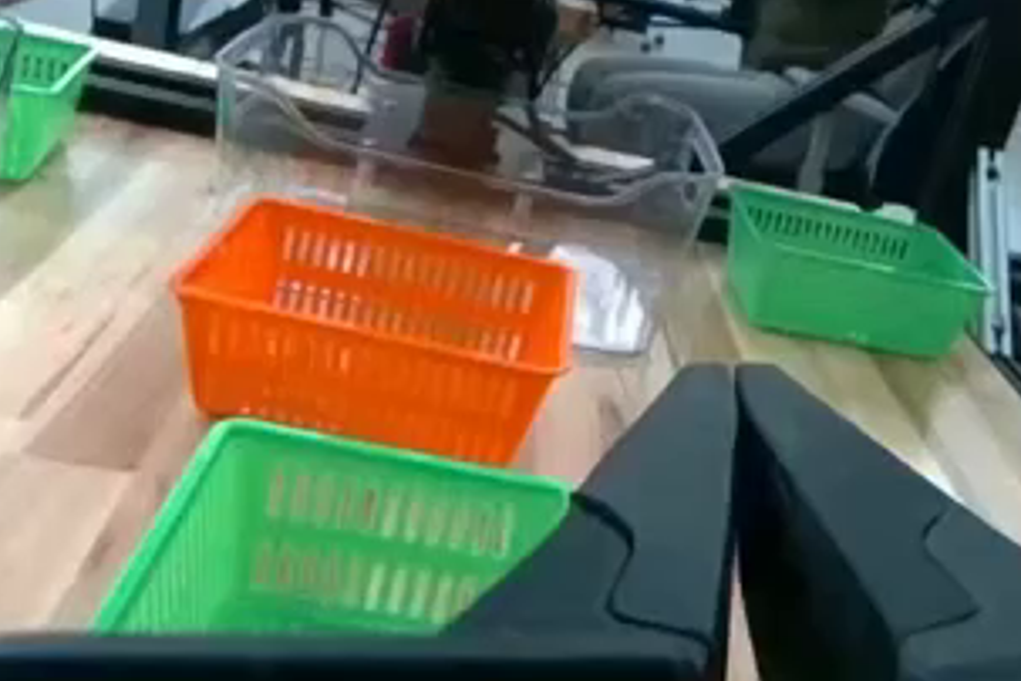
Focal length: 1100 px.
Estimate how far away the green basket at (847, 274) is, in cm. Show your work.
True span ≈ 15.9 cm
Edges: (728, 252), (987, 299)
Span in pixels = √((987 − 728)² + (299 − 252)²) = 263 px
Distance = focal length × true span ÷ span in pixels = 1100 × 15.9 ÷ 263 = 66.5 cm
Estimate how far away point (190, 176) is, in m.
0.669
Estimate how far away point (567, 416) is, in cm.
51.1
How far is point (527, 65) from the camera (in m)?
0.748
